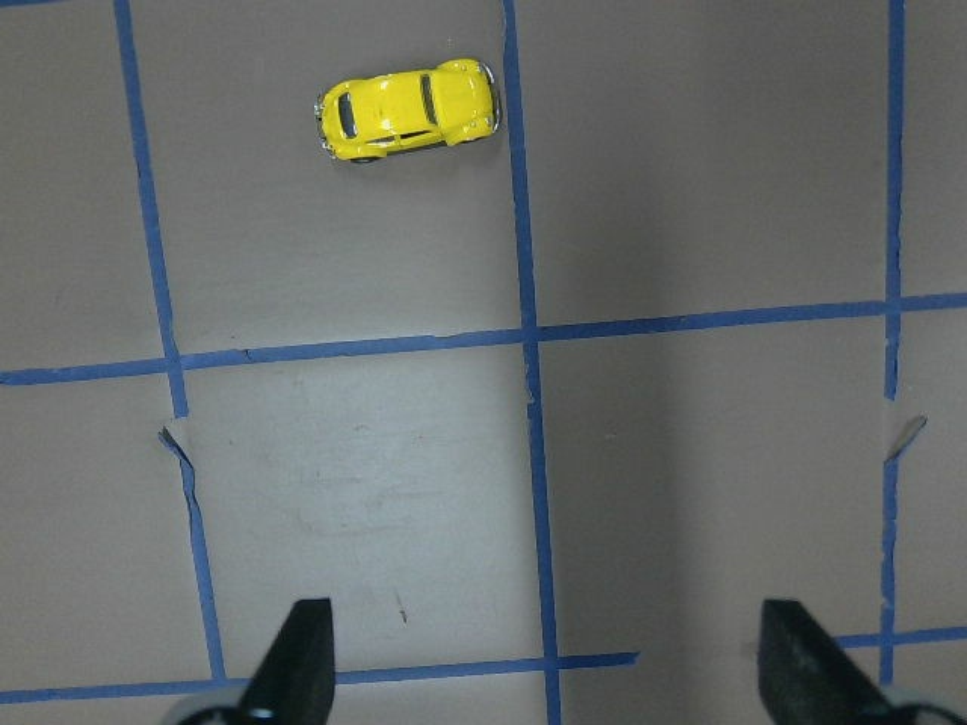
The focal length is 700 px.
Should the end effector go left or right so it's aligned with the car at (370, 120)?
left
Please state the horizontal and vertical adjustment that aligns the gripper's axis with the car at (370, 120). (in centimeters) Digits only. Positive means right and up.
[-8.4, 17.3]
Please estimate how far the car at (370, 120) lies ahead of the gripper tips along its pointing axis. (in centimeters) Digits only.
27.7
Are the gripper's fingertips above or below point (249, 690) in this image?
above
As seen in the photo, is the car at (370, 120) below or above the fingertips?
above
